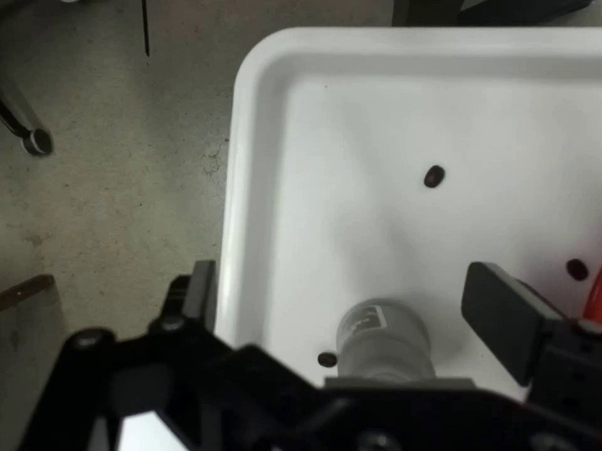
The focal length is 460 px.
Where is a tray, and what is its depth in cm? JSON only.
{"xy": [514, 105], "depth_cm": 21.4}
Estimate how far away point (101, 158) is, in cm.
111.1
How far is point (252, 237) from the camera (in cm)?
24.2
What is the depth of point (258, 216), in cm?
24.2
